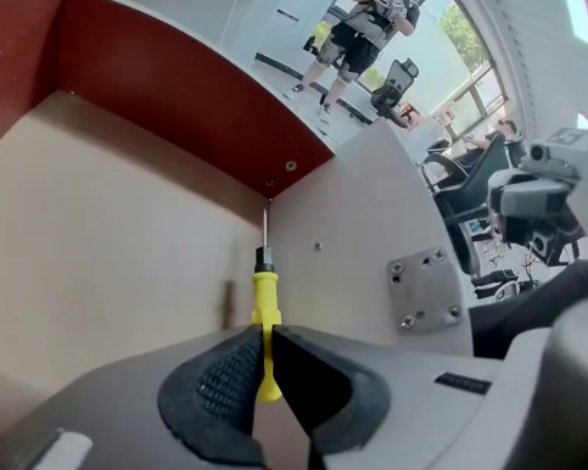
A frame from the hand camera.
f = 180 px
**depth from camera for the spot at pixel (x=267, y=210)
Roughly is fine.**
22 centimetres

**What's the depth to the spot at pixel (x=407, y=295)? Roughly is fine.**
9 centimetres

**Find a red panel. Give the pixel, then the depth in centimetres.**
(x=175, y=85), 10 centimetres

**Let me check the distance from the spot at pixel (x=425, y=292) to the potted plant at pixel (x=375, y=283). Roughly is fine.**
not in frame

